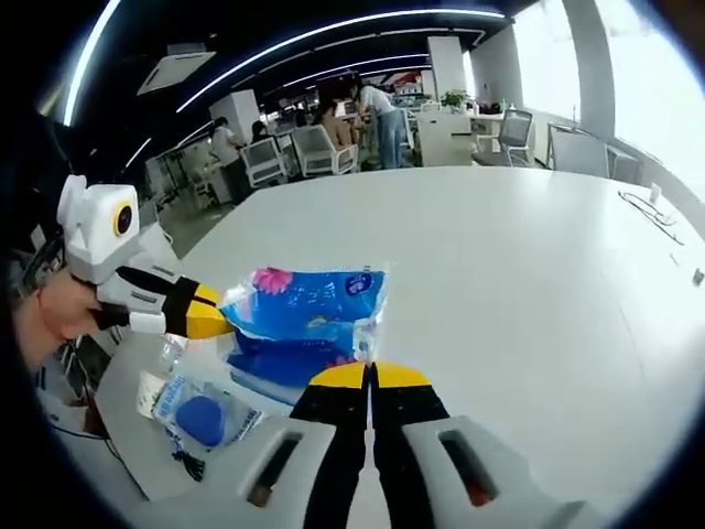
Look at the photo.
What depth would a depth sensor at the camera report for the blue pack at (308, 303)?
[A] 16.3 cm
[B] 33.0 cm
A
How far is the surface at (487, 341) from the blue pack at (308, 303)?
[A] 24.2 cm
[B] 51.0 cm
A
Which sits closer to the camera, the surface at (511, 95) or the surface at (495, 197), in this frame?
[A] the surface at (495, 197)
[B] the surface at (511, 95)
A
